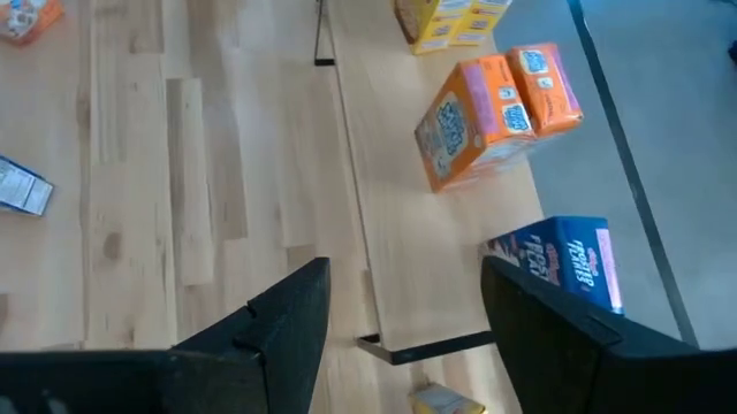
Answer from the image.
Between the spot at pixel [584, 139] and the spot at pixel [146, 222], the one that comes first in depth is the spot at pixel [146, 222].
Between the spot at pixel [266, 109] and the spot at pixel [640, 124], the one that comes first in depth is the spot at pixel [266, 109].
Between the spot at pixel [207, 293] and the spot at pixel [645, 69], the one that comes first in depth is the spot at pixel [207, 293].
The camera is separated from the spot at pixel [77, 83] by 47.5 centimetres.
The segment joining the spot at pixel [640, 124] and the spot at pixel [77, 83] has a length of 220.1 centimetres.
